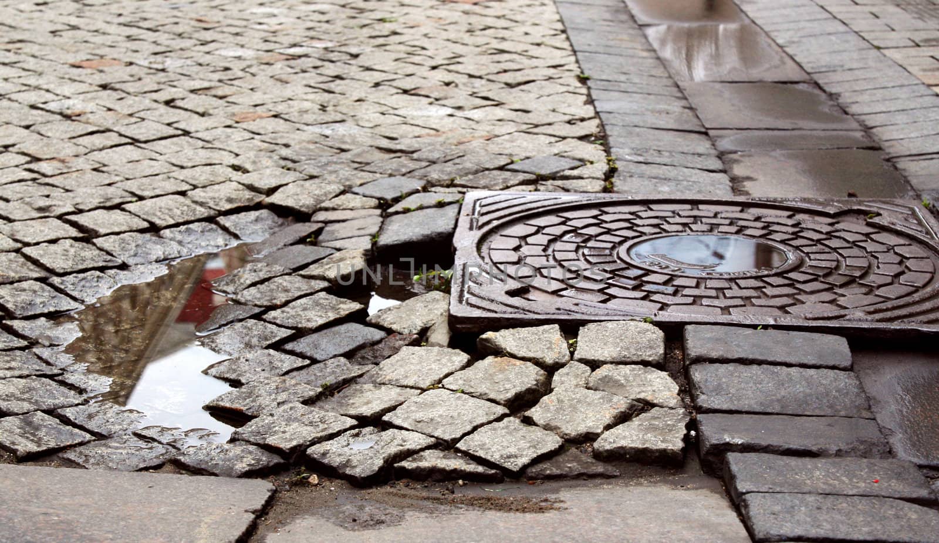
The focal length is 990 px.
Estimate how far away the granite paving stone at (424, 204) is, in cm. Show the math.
Endpoints: (387, 209), (462, 197)
Real size ≈ 34.9 cm
Size in pixels = √((462 − 387)² + (209 − 197)²) = 76 px
Depth = focal length × real size ÷ size in pixels = 990 × 34.9 ÷ 76 = 454.6 cm
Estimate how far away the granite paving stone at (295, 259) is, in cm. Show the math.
Endpoints: (269, 263), (334, 249)
Real size ≈ 27.8 cm
Size in pixels = √((334 − 269)² + (263 − 249)²) = 66 px
Depth = focal length × real size ÷ size in pixels = 990 × 27.8 ÷ 66 = 417.0 cm
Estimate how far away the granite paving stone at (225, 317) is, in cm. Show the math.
Endpoints: (196, 333), (262, 308)
Real size ≈ 25.7 cm
Size in pixels = √((262 − 196)² + (333 − 308)²) = 71 px
Depth = focal length × real size ÷ size in pixels = 990 × 25.7 ÷ 71 = 358.4 cm
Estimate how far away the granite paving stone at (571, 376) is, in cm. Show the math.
Endpoints: (553, 375), (591, 373)
Real size ≈ 11.2 cm
Size in pixels = √((591 − 553)² + (375 − 373)²) = 38 px
Depth = focal length × real size ÷ size in pixels = 990 × 11.2 ÷ 38 = 291.8 cm
